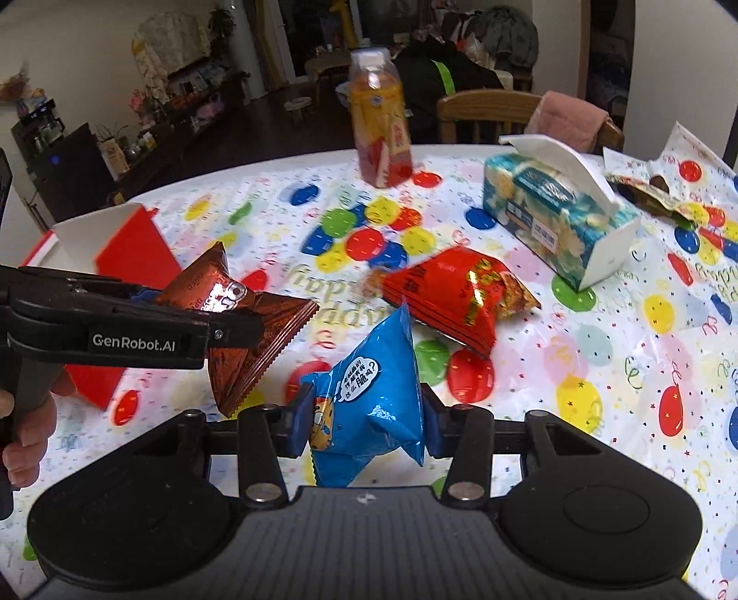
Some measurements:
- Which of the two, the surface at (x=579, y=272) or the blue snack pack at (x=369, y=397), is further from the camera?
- the surface at (x=579, y=272)
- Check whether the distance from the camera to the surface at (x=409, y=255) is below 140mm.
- no
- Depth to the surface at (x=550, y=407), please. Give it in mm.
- about 222mm
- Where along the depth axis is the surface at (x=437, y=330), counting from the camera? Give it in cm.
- about 25.4cm
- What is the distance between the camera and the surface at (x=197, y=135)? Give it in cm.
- about 284.9cm
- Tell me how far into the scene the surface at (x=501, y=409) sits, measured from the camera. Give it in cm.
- about 22.8cm
